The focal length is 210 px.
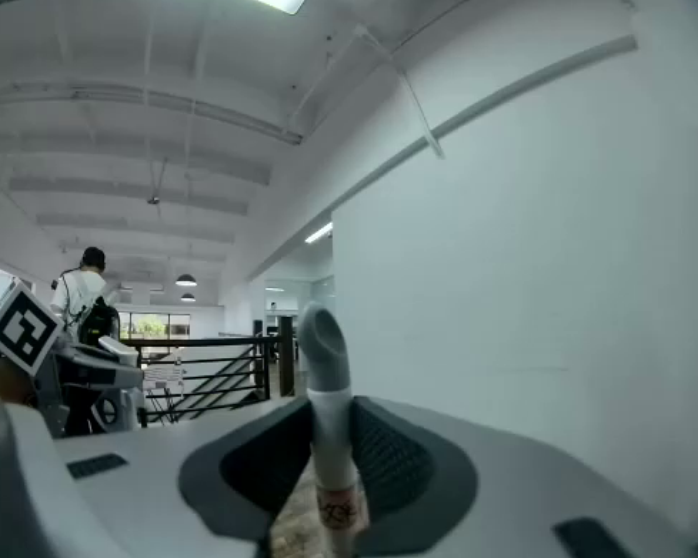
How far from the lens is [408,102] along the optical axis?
119.8cm

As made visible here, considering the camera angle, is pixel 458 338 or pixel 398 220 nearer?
pixel 458 338

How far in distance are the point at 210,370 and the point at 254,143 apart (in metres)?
3.453

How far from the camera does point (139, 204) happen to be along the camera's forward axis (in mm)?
3095

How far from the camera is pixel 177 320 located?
5648 millimetres

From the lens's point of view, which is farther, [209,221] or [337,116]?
[209,221]

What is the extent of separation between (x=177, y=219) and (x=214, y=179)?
1.791 meters

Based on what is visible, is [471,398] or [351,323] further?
[351,323]

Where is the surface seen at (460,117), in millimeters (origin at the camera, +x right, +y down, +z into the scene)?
(622, -884, 970)

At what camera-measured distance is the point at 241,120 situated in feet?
6.348

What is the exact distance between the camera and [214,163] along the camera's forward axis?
2.791 metres

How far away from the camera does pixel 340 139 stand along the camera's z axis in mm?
1779

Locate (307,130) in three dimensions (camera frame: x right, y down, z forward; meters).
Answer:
(-0.487, -1.850, 2.355)

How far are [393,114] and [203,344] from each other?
2615 mm

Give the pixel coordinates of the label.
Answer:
(340, 510)

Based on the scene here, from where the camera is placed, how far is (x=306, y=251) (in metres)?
5.282

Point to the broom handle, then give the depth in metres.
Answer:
[330, 450], 0.097 metres

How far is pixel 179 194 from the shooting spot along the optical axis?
11.060ft

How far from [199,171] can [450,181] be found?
355.9 centimetres
